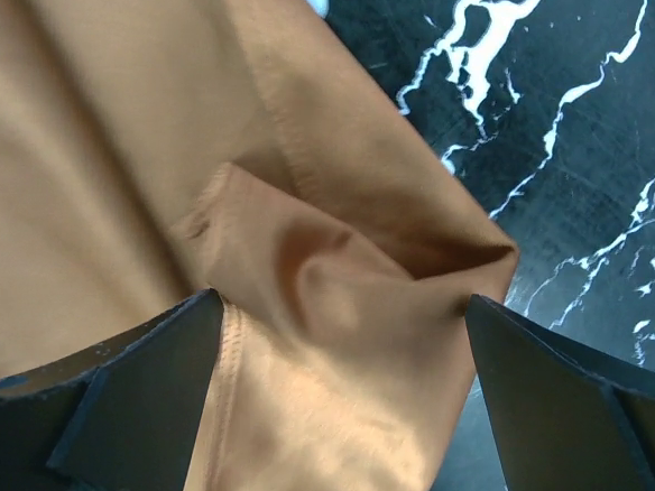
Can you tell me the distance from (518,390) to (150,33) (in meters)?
0.152

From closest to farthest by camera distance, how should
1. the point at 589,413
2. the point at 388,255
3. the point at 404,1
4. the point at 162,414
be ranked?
the point at 589,413
the point at 162,414
the point at 404,1
the point at 388,255

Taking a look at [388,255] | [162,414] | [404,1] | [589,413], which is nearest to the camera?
[589,413]

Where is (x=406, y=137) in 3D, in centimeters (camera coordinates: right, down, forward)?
(2.6, -3.6, 14.5)

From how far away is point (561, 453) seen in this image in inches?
3.16

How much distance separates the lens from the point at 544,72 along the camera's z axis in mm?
143

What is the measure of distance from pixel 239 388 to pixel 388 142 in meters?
0.104

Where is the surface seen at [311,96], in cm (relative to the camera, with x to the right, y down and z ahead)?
(-0.5, -4.9, 14.5)

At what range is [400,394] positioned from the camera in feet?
0.518

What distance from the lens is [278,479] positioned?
179 mm

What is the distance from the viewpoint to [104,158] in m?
0.156

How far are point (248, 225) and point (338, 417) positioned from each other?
0.081 meters

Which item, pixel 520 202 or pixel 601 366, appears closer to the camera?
pixel 601 366

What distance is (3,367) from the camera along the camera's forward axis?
17.4 centimetres

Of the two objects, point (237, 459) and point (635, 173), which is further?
point (237, 459)

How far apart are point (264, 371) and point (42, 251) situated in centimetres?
9.2

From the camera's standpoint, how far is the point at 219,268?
0.151m

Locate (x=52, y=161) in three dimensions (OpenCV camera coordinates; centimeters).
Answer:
(-9.4, -2.9, 15.3)

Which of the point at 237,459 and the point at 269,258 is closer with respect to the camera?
the point at 269,258

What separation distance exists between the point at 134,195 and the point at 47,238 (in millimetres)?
35

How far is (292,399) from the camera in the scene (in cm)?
16.7

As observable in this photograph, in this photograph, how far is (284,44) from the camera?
0.140 metres

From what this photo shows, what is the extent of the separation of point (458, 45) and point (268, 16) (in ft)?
0.203
